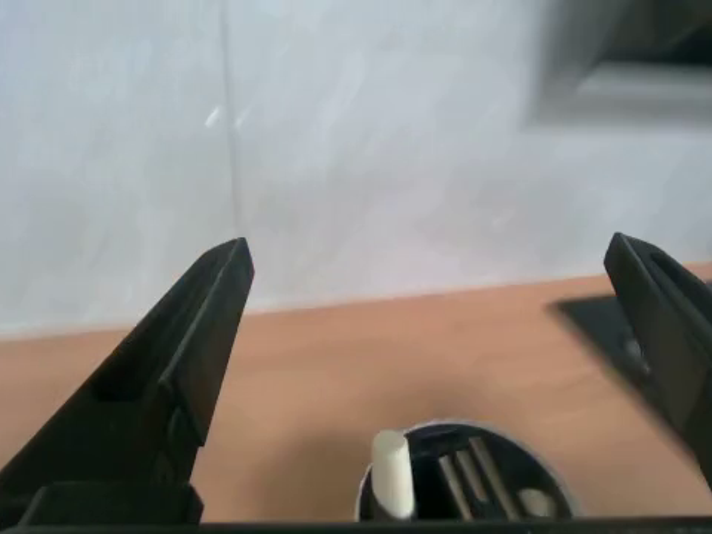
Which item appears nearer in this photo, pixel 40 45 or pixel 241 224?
pixel 40 45

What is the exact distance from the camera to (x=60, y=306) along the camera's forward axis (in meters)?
0.692

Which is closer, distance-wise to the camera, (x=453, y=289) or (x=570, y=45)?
(x=570, y=45)

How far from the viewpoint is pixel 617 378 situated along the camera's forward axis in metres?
0.707

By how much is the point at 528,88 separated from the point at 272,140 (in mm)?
388

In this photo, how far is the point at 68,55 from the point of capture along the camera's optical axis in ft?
1.758

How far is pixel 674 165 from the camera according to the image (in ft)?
2.707

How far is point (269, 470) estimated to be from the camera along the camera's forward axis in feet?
1.811

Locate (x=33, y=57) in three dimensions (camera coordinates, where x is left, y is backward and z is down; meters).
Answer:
(0.337, -0.528, -0.220)

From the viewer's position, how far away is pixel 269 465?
55.9cm

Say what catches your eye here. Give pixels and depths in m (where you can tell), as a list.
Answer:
- holder (465, 482): 0.338 m
- handle (390, 475)

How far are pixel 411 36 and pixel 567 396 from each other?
558mm

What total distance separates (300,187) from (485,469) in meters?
0.470

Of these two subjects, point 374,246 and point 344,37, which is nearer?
point 344,37

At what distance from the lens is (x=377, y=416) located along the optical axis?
63.7cm

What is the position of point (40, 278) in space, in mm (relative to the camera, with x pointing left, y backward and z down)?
(414, -662, 15)

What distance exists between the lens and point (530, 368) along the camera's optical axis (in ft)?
2.422

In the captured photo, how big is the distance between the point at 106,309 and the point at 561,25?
2.531 ft
